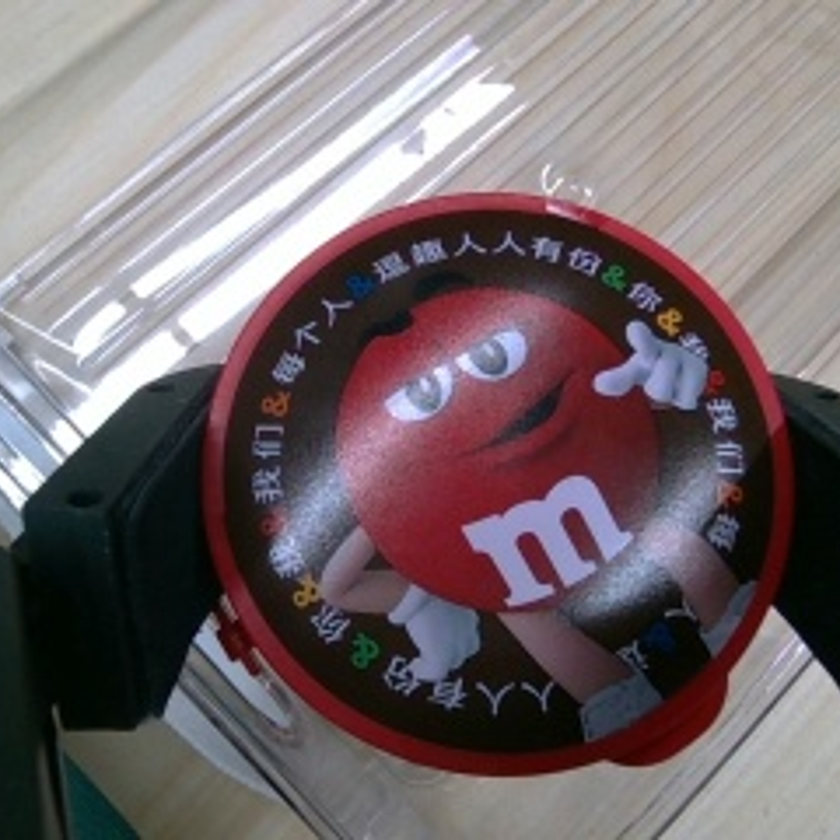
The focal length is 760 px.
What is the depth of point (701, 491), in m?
0.079
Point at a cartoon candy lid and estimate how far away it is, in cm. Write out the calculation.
Location: (498, 456)
Edges: (208, 483), (789, 483)
Apparent span = 789 - 208 = 581 px
True span ≈ 6.2 cm
Depth = focal length * true span / apparent span = 760 * 6.2 / 581 = 8.1 cm
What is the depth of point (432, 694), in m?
0.075
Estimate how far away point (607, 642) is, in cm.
7.6
